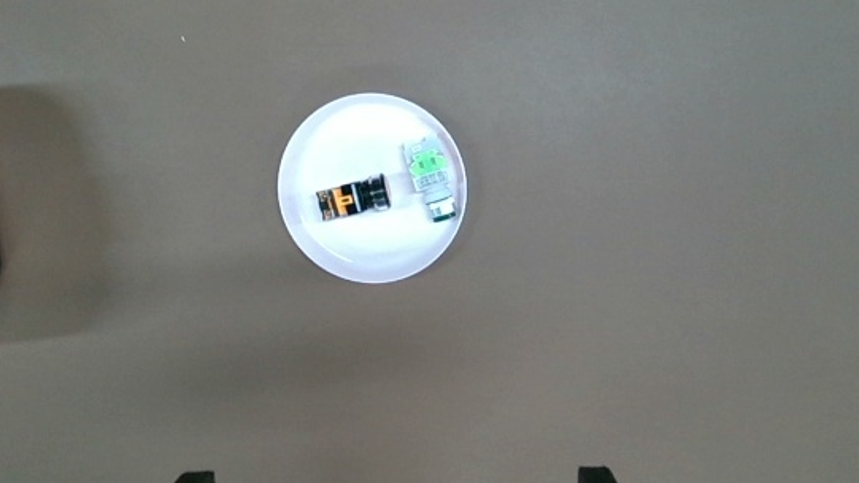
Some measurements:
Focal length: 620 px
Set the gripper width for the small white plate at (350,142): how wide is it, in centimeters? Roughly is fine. 18 cm.
